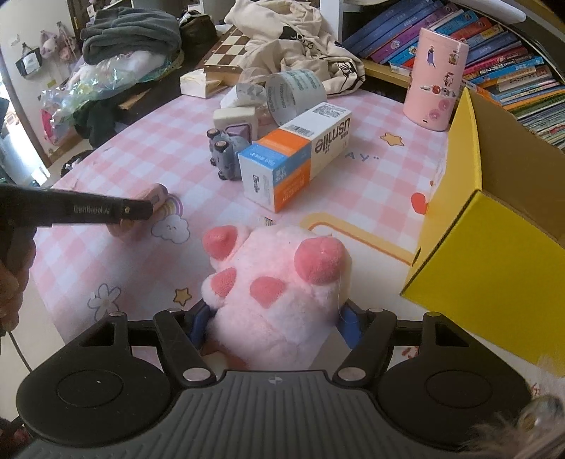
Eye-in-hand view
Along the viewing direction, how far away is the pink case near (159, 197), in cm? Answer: 25
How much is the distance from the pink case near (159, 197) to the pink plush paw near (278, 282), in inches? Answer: 8
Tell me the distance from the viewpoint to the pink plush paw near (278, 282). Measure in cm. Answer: 10
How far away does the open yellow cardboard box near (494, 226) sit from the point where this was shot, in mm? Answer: 102
